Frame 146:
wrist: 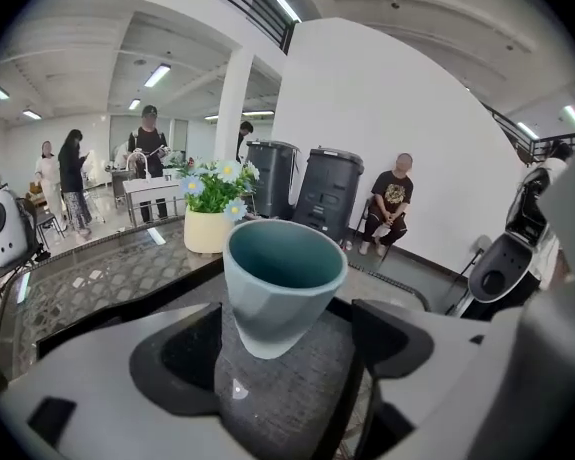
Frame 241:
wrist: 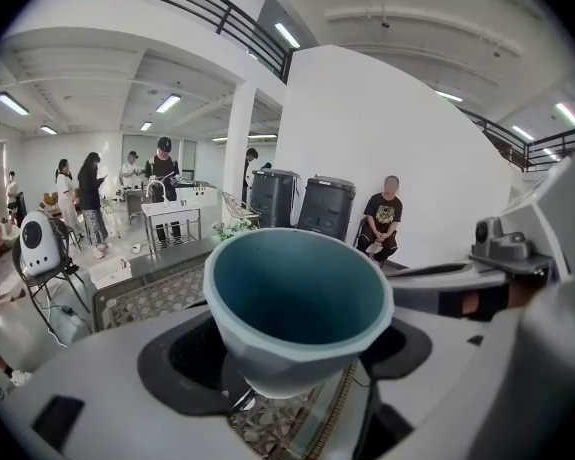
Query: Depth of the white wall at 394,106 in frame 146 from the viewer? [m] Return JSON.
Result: {"result_m": 1.45}
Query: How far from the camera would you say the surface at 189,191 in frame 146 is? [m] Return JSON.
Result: {"result_m": 0.19}
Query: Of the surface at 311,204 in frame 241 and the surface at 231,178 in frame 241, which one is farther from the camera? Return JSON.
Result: {"result": "surface at 231,178 in frame 241"}
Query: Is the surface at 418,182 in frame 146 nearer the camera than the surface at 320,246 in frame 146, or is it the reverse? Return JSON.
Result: {"result": "surface at 320,246 in frame 146"}
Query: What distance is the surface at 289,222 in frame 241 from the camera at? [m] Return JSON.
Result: {"result_m": 2.31}
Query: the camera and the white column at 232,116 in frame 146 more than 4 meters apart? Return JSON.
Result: {"result": false}
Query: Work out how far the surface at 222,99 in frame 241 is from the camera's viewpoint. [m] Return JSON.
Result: {"result_m": 2.53}
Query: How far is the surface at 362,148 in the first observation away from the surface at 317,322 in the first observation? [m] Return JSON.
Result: {"result_m": 2.33}
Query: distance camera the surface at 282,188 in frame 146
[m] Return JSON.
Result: {"result_m": 1.90}
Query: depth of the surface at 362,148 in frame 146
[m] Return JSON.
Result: {"result_m": 1.85}
